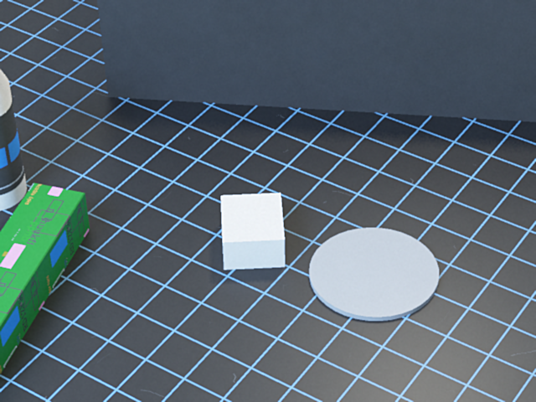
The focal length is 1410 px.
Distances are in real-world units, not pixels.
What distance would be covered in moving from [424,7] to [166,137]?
0.240m

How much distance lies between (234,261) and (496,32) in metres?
0.288

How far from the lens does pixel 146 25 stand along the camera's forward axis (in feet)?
3.842

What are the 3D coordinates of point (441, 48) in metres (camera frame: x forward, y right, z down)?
(1.150, 0.142, -0.125)

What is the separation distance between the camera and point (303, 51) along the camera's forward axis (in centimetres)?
116.9

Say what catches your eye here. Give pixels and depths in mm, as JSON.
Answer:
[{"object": "block", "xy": [252, 231], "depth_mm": 1047}]

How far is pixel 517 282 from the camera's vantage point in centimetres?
104.0

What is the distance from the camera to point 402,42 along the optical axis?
3.776 feet

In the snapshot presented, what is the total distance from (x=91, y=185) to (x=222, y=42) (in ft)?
0.536

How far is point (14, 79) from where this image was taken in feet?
4.091

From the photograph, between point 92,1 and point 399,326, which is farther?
point 92,1

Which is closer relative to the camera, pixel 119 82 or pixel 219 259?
pixel 219 259

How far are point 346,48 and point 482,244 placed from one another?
20.7 cm

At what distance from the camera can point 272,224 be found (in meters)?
1.052

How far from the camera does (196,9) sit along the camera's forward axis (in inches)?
45.46

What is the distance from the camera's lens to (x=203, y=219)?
1101mm

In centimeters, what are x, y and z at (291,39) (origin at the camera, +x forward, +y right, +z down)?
(116.3, 2.0, -13.3)

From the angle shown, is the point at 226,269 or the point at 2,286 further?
the point at 226,269
